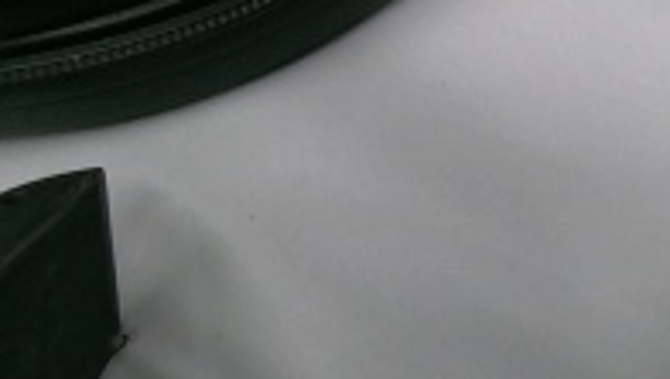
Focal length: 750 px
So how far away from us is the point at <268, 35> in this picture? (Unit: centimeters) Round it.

12 cm

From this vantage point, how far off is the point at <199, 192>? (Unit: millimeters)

125 mm

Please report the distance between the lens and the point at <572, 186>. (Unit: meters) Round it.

0.12 m

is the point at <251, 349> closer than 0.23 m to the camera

yes

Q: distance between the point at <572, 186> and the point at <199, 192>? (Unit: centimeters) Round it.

6 cm

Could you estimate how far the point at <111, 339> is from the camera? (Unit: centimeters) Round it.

10 cm

